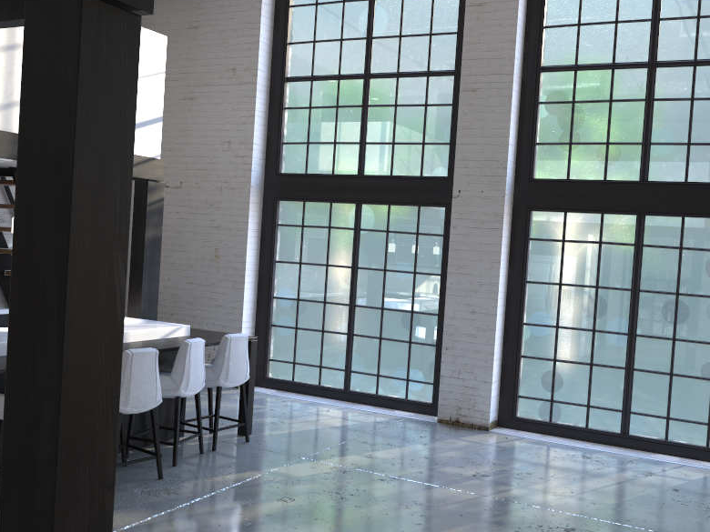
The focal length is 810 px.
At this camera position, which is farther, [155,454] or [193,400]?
[193,400]

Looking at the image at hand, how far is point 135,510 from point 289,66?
5833mm

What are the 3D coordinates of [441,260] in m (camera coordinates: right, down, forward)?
(0.91, -0.06, 8.49)

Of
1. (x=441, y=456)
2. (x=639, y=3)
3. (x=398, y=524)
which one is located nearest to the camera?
(x=398, y=524)

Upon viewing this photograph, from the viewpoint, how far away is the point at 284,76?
9377 millimetres

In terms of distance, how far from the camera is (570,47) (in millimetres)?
7859

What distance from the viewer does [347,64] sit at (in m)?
9.04

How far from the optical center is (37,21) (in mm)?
1603

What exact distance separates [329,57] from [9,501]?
8.04m

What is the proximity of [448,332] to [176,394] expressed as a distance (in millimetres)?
3071

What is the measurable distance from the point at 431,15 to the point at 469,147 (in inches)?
63.3

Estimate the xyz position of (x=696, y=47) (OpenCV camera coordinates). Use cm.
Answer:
(312, -200, 730)

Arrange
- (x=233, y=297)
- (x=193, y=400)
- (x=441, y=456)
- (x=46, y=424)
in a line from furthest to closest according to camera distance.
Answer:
1. (x=233, y=297)
2. (x=193, y=400)
3. (x=441, y=456)
4. (x=46, y=424)

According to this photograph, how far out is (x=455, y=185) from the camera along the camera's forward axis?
8.08 m

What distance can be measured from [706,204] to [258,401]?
16.0 ft

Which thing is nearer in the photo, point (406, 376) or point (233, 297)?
point (406, 376)

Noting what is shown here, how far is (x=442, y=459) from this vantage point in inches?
264

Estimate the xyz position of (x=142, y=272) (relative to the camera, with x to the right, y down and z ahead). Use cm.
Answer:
(-189, 6, 722)

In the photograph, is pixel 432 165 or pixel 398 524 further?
pixel 432 165

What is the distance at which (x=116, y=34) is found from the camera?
163cm

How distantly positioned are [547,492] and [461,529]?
46.5 inches

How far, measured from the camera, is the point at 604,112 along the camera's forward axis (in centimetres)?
770

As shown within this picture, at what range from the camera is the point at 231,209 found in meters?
9.39
